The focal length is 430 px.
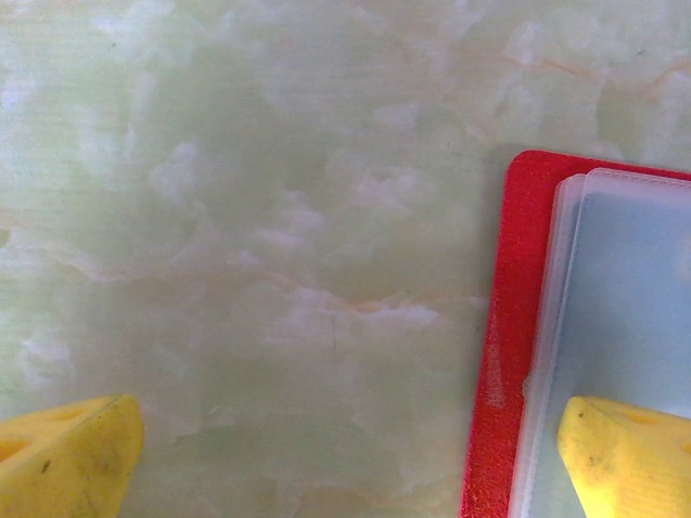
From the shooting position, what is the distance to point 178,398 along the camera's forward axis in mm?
98

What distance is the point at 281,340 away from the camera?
3.94 inches

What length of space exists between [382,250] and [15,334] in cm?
8.8

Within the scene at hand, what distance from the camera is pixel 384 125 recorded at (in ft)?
0.343

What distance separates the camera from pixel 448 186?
104 millimetres

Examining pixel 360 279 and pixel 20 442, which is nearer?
pixel 20 442

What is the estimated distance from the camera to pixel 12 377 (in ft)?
0.320

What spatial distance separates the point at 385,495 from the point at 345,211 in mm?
67

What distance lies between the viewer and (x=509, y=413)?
98mm

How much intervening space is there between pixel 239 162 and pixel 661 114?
0.107m

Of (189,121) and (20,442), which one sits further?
(189,121)

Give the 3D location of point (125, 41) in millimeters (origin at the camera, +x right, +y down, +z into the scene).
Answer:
(-54, -54, 104)

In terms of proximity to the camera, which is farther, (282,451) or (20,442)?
(282,451)

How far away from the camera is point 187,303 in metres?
0.100

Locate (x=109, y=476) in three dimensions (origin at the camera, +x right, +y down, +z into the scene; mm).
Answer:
(-46, 42, 82)

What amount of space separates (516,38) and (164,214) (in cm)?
9.8

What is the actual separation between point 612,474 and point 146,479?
0.097 meters

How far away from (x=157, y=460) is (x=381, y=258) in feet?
0.228

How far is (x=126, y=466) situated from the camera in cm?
8.8

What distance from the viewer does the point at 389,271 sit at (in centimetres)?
10.2

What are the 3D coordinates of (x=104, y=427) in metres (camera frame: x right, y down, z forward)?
(-0.046, 0.032, 0.081)
